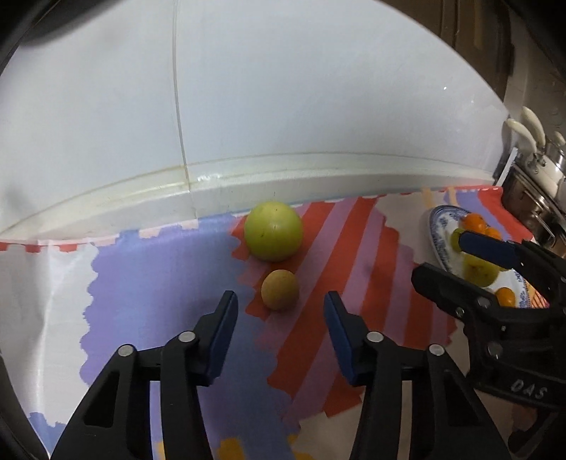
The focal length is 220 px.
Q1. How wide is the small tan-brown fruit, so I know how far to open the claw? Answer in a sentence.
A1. A gripper closing on the small tan-brown fruit needs an opening of about 0.027 m.

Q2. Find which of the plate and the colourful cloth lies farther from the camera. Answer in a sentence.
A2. Checking the plate against the colourful cloth, the farther from the camera turns out to be the plate.

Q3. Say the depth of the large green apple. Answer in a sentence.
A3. Judging by eye, the large green apple is 0.161 m from the camera.

